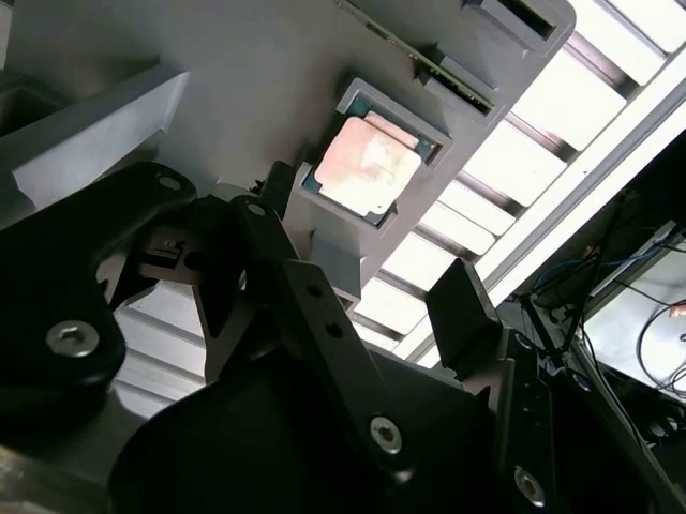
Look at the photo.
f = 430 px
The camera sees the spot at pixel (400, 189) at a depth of 21.7 cm.
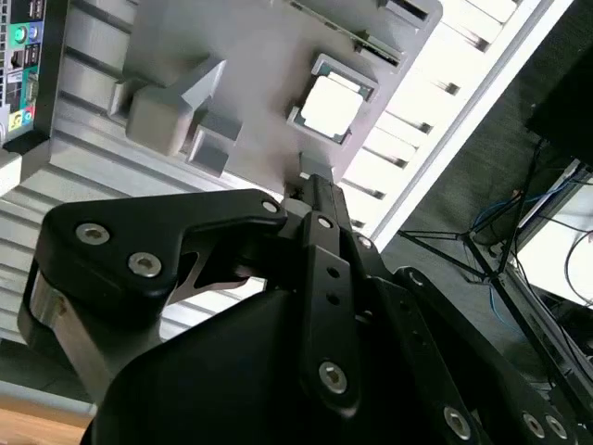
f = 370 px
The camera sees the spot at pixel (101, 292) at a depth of 6.7 cm.
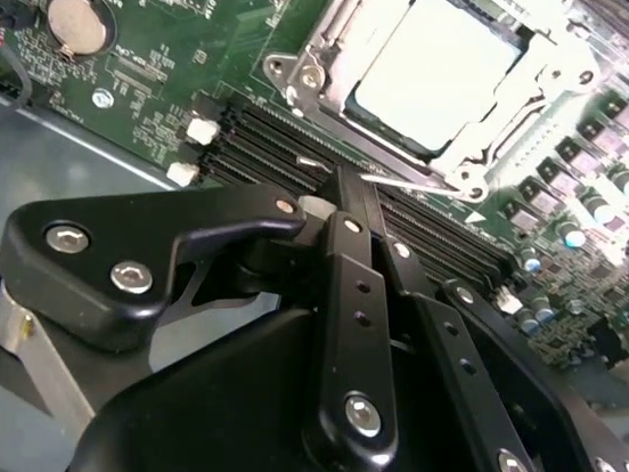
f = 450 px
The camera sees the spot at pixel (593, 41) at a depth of 14.9 cm.
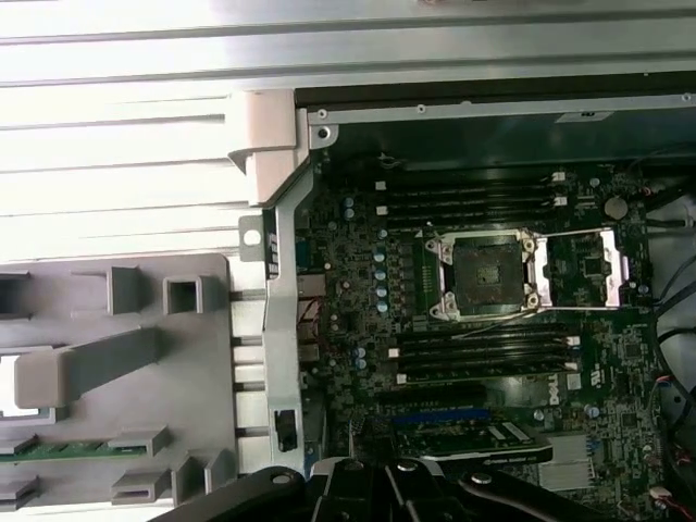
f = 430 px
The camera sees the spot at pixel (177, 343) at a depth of 37.2 cm.
